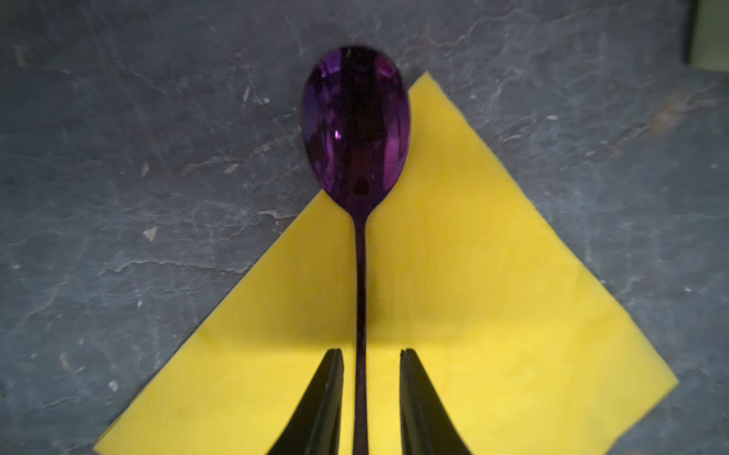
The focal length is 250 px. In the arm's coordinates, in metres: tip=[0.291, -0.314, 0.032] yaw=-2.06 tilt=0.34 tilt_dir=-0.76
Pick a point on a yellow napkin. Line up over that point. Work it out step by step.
Yellow napkin: pixel (473, 307)
Where the gripper would land: (362, 332)
Gap right in the image ≈ 0.051 m
Gap up in the image ≈ 0.009 m
Image right, in the arm's axes = (cos(yaw), sin(yaw)) = (cos(-2.06), sin(-2.06)) = (-0.470, -0.883)
Image up, in the arm's axes = (-sin(yaw), cos(yaw)) = (0.883, -0.470)
Move = gap right × image right + gap up × image up = 0.051 × (-0.470, -0.883) + 0.009 × (0.883, -0.470) = (-0.016, -0.049) m
Goal = tip + move = (0.291, -0.314) + (-0.016, -0.049) = (0.275, -0.363) m
Distance to move = √((-0.016)² + (-0.049)²) = 0.052 m
Lined up before the move (within 0.02 m)? 0.052 ≥ 0.02, so no
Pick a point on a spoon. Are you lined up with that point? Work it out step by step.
Spoon: pixel (357, 122)
Where the gripper would land: (362, 332)
Gap right in the image ≈ -0.003 m
Gap up in the image ≈ 0.081 m
Image right, in the arm's axes = (cos(yaw), sin(yaw)) = (cos(-2.06), sin(-2.06)) = (-0.470, -0.883)
Image up, in the arm's axes = (-sin(yaw), cos(yaw)) = (0.883, -0.470)
Move = gap right × image right + gap up × image up = -0.003 × (-0.470, -0.883) + 0.081 × (0.883, -0.470) = (0.073, -0.035) m
Goal = tip + move = (0.291, -0.314) + (0.073, -0.035) = (0.364, -0.349) m
Distance to move = √(0.073² + (-0.035)²) = 0.081 m
Lined up (within 0.02 m)? 0.081 ≥ 0.02, so no
